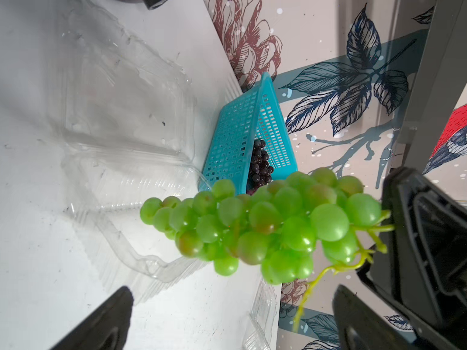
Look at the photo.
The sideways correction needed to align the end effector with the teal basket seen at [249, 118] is 0.031 meters to the right.
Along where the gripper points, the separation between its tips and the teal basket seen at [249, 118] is 0.285 meters.
